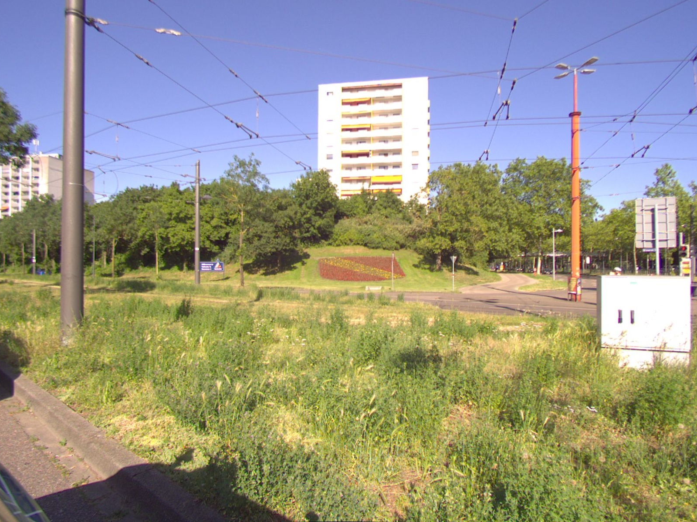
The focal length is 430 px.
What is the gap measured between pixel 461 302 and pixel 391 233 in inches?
1209

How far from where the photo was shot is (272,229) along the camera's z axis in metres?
43.8

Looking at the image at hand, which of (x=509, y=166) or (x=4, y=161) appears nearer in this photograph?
(x=4, y=161)

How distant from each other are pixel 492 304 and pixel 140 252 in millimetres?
52149

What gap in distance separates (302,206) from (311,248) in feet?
17.4

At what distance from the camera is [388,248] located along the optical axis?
174 feet

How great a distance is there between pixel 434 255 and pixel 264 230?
68.0 ft

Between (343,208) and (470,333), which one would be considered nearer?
(470,333)

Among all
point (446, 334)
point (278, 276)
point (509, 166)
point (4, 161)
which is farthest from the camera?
point (509, 166)

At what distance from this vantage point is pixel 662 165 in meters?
54.9

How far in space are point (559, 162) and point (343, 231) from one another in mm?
41786

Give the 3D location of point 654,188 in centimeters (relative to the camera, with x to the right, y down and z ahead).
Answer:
(3762, -870, 5396)

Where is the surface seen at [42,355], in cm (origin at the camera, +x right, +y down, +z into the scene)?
(-437, 130, 614)

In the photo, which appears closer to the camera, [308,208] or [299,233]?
[299,233]

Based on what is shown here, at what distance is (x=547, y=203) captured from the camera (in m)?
70.1

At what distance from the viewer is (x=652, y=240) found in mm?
29453

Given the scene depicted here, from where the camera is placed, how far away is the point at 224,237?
2174 inches

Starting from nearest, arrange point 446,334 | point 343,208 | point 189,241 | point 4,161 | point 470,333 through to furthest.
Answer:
point 470,333
point 446,334
point 4,161
point 189,241
point 343,208

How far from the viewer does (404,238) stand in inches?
2106

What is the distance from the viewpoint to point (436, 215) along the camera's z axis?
1740 inches

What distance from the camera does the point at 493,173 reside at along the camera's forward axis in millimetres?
76478

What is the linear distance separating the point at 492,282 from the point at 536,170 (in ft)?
109

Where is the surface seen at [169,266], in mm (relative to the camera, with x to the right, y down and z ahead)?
(-24985, 791, 60212)
